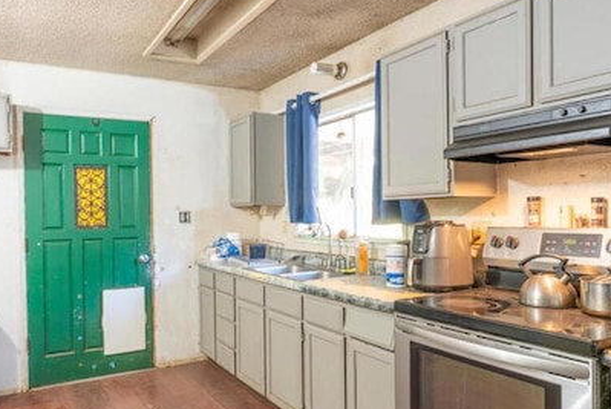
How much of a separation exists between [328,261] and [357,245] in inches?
15.3

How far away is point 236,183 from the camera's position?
4.36m

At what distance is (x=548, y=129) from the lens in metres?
1.90

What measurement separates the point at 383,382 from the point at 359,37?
7.38 feet

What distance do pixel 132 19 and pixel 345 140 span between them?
166 centimetres

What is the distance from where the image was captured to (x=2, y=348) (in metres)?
3.51

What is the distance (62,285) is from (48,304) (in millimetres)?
170

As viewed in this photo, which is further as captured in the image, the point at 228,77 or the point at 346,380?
the point at 228,77

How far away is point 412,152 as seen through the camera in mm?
2584

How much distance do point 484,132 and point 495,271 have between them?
26.4 inches

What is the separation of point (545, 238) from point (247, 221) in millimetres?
2870

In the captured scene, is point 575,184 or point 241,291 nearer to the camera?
point 575,184

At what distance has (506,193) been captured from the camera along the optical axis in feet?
8.24

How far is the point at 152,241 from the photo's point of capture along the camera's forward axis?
412 cm

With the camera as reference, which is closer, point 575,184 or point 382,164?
point 575,184

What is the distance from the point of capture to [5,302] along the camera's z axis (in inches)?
139

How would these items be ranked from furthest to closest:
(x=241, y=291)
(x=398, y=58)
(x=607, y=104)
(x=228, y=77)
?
(x=228, y=77)
(x=241, y=291)
(x=398, y=58)
(x=607, y=104)

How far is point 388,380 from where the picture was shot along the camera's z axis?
2196 mm

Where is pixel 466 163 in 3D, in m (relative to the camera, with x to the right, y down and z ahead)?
(0.76, -0.19, 2.40)

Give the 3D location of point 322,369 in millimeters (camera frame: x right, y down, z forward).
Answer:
(86, 897, 2628)

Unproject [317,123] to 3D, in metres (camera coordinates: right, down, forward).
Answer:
(0.08, -0.61, 3.73)

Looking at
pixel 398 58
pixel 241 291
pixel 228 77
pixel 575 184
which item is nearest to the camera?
pixel 575 184

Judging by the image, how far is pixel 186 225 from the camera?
4.29 metres
